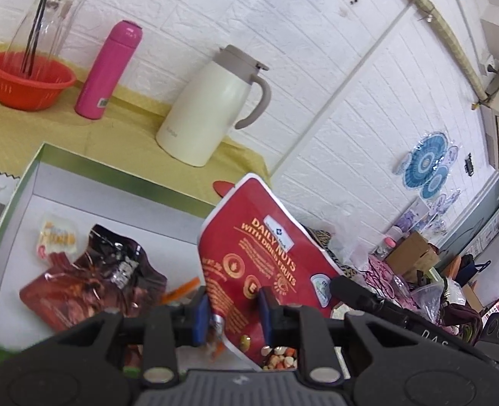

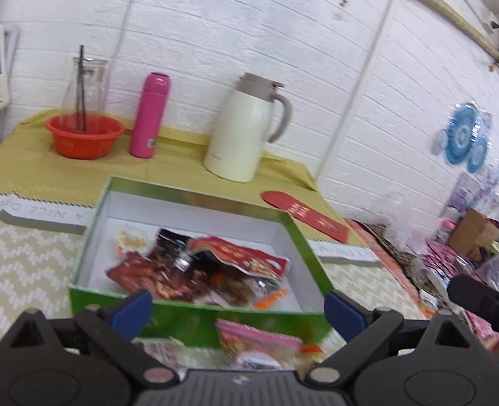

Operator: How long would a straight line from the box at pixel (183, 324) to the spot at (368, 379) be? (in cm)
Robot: Around 20.8 cm, point to point.
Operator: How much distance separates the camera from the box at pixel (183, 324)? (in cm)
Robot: Its depth is about 23.0 cm.
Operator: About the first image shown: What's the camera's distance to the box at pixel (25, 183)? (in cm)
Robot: The camera is 19.1 cm from the box at pixel (25, 183).
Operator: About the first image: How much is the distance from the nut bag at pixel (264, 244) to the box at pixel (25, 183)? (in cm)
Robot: The distance is about 21.2 cm.
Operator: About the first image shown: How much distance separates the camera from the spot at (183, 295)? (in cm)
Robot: About 25.4 cm from the camera.
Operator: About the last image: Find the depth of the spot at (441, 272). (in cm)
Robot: The depth is 82.3 cm.
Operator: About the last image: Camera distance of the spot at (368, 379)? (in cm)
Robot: Close to 5.2 cm.
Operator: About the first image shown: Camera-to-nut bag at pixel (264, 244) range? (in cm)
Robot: It's about 17.9 cm away.
